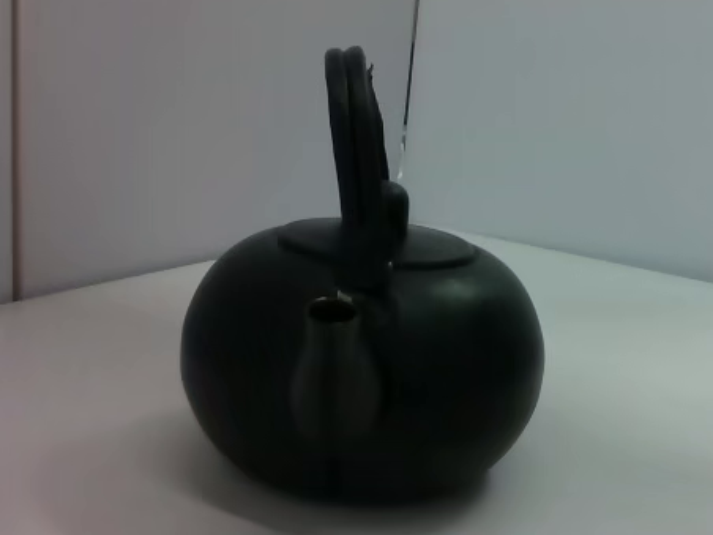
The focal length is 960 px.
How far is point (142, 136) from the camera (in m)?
0.588
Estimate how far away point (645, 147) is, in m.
0.790
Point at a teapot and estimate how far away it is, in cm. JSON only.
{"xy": [363, 347], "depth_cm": 27.2}
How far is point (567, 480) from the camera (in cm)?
38.4
